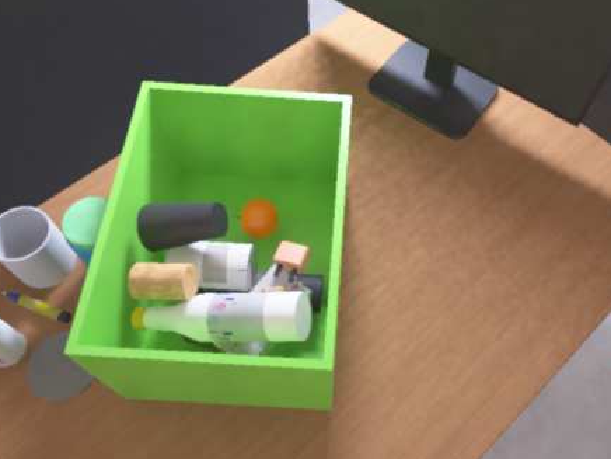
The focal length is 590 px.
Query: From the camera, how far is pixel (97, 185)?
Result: ~105.9 centimeters
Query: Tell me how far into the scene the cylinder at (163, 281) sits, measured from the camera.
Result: ~74.6 centimeters
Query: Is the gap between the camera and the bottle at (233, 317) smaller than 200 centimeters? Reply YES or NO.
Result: YES
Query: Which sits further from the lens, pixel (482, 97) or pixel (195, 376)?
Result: pixel (482, 97)
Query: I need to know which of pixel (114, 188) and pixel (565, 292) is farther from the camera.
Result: pixel (565, 292)
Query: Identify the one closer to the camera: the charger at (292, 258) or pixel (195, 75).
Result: the charger at (292, 258)
